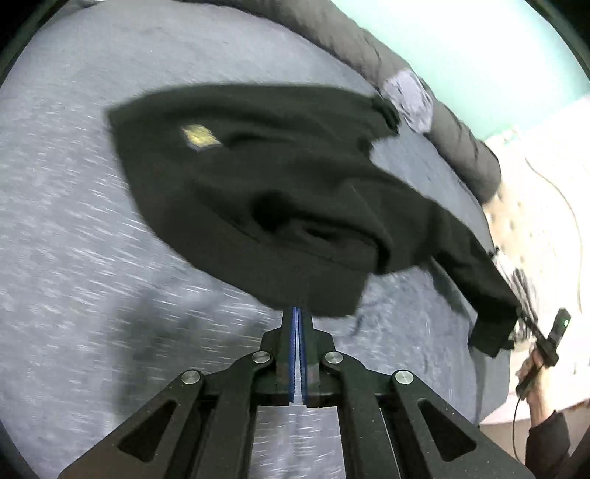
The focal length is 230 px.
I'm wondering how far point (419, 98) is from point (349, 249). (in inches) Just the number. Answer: 34.7
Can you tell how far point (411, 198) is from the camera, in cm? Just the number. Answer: 28.1
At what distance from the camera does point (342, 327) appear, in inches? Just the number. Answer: 9.0
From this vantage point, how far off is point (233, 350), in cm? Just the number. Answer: 15.8
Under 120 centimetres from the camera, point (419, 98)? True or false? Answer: true
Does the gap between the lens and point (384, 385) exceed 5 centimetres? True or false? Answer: true
